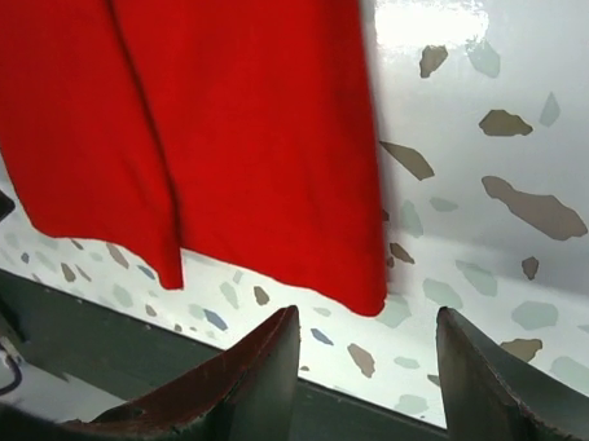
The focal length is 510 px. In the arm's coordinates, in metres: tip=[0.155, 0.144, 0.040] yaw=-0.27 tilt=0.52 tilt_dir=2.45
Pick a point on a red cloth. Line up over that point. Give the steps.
Red cloth: pixel (236, 31)
Going straight down, the gripper lands at: (414, 251)
Error right in the image ≈ -0.058 m
Error up in the image ≈ 0.066 m
Image right, in the arm's axes = (cos(yaw), sin(yaw)) = (cos(-0.27), sin(-0.27)) = (0.964, -0.267)
Image up, in the arm's axes = (-sin(yaw), cos(yaw)) = (0.267, 0.964)
Move = error right × image right + error up × image up = -0.058 × (0.964, -0.267) + 0.066 × (0.267, 0.964) = (-0.038, 0.079) m
Goal = tip + move = (0.155, 0.144) + (-0.038, 0.079) = (0.117, 0.223) m
Distance to move = √((-0.038)² + 0.079²) = 0.088 m
Lined up to begin with (within 0.02 m)? 0.088 ≥ 0.02, so no
